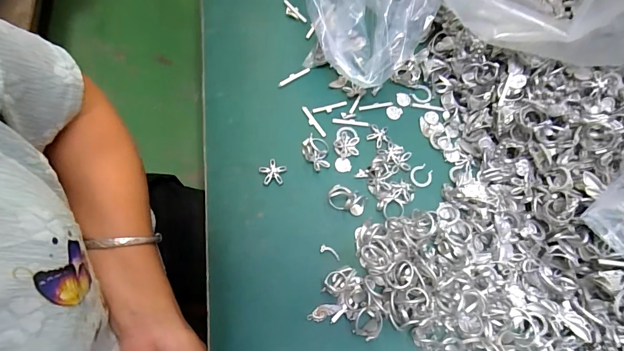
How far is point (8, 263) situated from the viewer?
0.572ft

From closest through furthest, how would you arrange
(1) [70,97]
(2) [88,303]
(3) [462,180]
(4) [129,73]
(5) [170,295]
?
(2) [88,303]
(1) [70,97]
(5) [170,295]
(3) [462,180]
(4) [129,73]

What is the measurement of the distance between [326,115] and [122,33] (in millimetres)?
1124

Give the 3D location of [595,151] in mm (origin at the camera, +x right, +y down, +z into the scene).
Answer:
(243, -21, 316)

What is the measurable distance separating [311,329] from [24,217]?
216mm

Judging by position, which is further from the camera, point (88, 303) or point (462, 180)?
point (462, 180)

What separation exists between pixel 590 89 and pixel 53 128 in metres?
0.464

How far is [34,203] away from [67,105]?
0.418 feet

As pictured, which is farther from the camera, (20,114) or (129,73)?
(129,73)

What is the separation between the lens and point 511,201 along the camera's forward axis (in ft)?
1.136

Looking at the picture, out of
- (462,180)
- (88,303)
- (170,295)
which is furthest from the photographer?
(462,180)

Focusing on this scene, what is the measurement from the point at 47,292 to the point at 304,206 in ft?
0.662

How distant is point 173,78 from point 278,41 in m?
0.969

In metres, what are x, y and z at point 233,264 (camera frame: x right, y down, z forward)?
(-0.068, 0.077, 0.319)

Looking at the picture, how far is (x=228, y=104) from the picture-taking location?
0.370 m

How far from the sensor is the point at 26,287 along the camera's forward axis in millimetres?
180

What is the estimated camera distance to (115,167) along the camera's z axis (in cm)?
31.5

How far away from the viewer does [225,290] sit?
312 mm

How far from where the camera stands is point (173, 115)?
3.987ft

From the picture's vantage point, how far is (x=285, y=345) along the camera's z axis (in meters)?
0.301

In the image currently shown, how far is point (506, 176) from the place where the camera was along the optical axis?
13.82 inches

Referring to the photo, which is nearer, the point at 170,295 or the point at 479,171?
the point at 170,295

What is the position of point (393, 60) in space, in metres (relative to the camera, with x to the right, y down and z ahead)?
(0.075, -0.104, 0.335)
